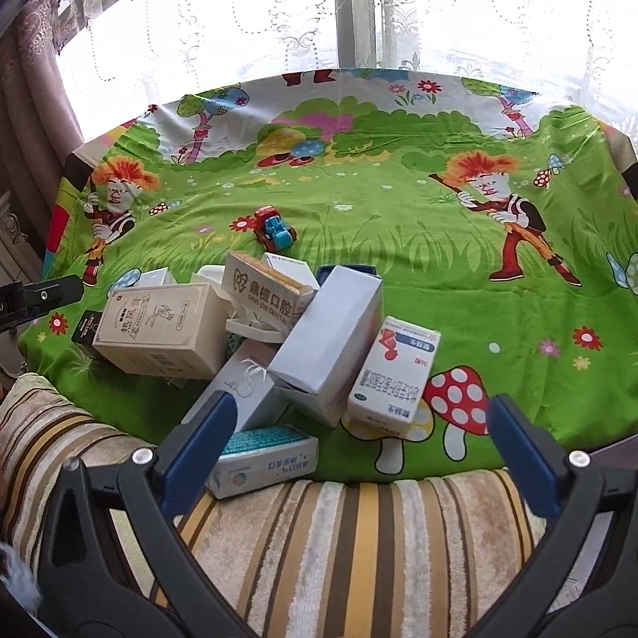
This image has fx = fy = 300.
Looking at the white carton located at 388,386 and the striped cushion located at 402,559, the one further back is the white carton.
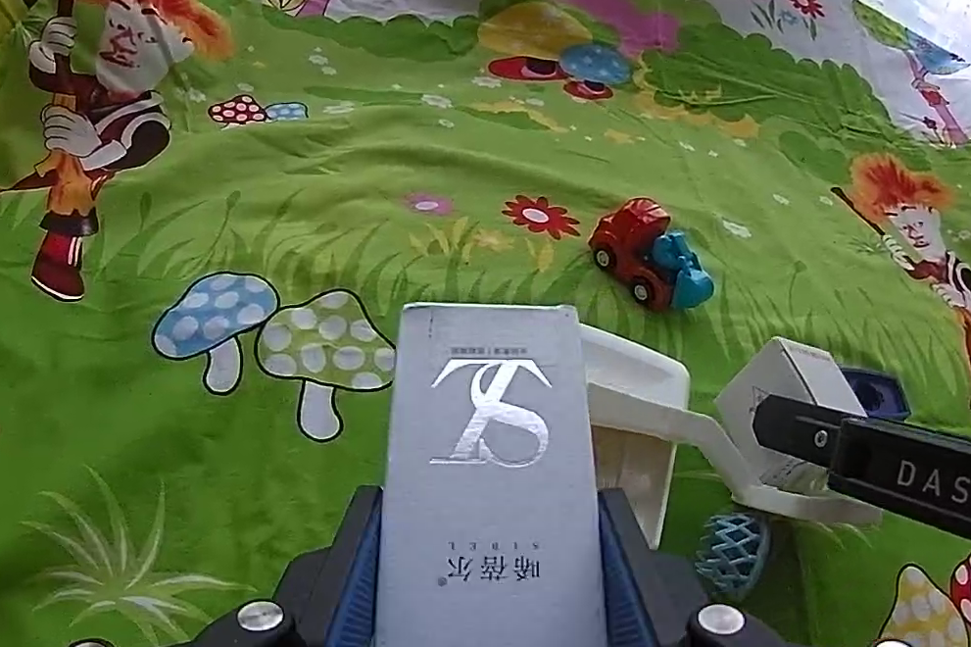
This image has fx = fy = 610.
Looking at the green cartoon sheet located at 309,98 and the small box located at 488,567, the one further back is the green cartoon sheet.
